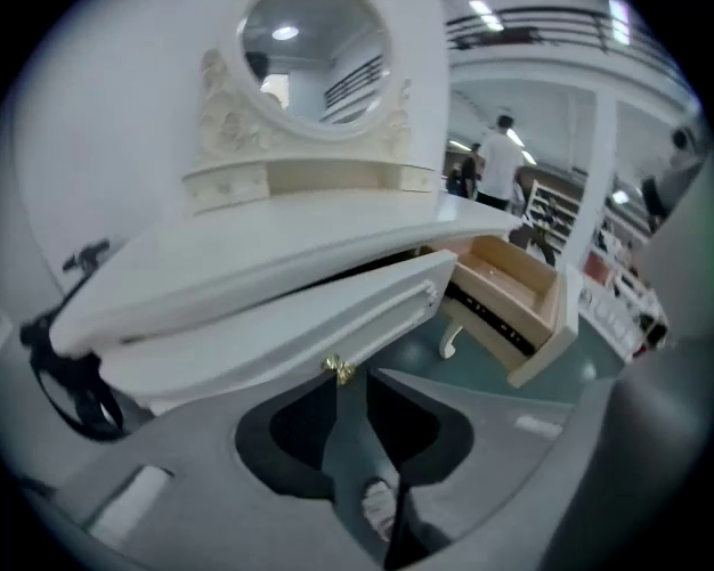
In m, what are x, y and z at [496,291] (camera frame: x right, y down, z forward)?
(0.190, 0.008, 0.198)

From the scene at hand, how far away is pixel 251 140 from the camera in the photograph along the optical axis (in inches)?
11.94

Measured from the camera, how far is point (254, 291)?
0.108m

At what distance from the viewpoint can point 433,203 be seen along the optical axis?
0.371 m

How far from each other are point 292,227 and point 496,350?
0.319m

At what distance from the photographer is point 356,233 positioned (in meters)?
0.165

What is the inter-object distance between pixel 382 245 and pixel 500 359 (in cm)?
24.0

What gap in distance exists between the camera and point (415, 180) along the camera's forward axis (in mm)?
490

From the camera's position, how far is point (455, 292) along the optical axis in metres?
0.253

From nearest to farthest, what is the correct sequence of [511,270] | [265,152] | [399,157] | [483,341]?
[483,341], [265,152], [511,270], [399,157]

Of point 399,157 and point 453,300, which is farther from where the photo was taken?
point 399,157

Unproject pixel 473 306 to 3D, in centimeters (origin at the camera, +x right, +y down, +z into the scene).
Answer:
(17.6, 3.1, 23.0)

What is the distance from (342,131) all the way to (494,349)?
0.623m

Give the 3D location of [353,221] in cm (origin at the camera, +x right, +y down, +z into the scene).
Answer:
(-0.5, -7.5, 19.5)

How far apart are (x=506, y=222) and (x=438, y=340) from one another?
30.03 inches

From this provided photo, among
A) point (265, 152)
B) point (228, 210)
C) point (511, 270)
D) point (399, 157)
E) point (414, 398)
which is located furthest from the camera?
point (399, 157)

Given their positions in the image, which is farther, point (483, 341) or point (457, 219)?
point (457, 219)

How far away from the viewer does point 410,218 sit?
0.225 meters

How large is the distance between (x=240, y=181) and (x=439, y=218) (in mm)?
376

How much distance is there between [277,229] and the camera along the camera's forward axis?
169 millimetres

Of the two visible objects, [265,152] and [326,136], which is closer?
[265,152]

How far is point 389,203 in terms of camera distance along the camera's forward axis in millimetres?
306

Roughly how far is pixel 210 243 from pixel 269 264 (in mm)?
101
